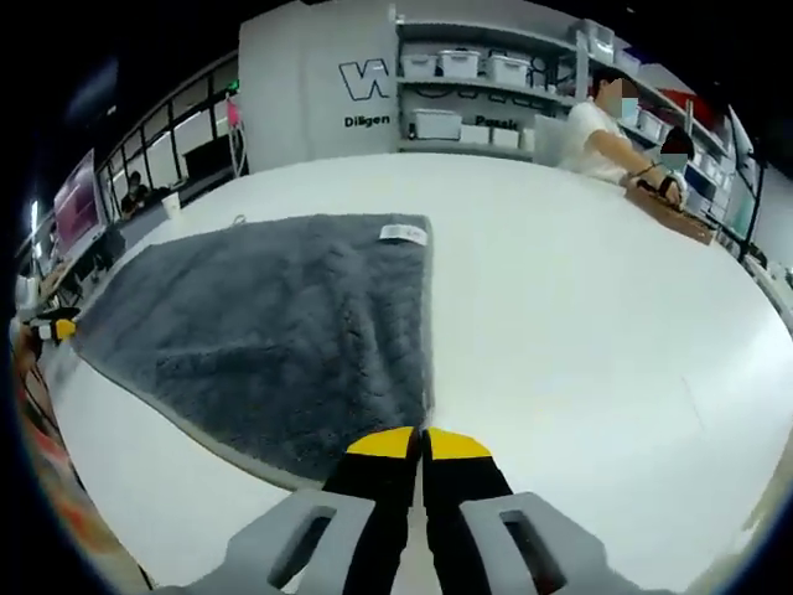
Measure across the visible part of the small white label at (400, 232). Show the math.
Physical size ≈ 5.4 cm
Opposite edges: (381, 230), (427, 236)
Apparent size = √((427 - 381)² + (236 - 230)²) = 46 px
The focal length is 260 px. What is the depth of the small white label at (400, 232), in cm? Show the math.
Distance from the camera = focal length × physical size / apparent size = 260 × 5.4 / 46 = 30.5 cm
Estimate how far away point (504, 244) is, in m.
0.290
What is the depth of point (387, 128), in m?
2.148
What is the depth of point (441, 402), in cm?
14.3
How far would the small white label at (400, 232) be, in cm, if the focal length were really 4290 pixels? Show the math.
Distance from the camera = focal length × physical size / apparent size = 4290 × 5.4 / 46 = 503.6 cm
